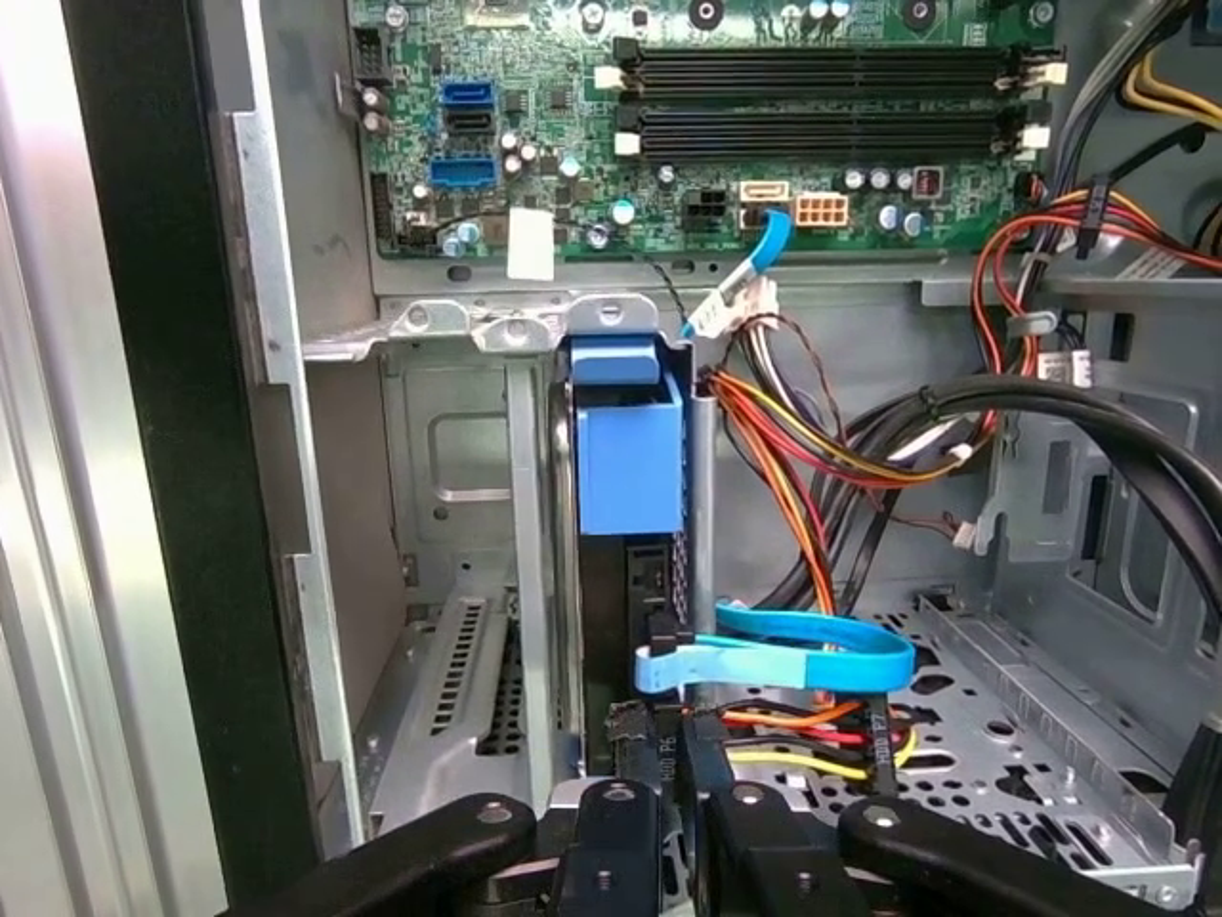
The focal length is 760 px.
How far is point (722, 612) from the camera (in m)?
0.217
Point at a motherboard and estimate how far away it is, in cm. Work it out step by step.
Pixel: (655, 123)
Edges: (361, 129), (1045, 129)
Apparent span = 1045 − 361 = 684 px
True span ≈ 23.1 cm
Distance from the camera = focal length × true span / apparent span = 760 × 23.1 / 684 = 25.7 cm
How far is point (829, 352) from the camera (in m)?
0.301
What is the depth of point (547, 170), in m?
0.265
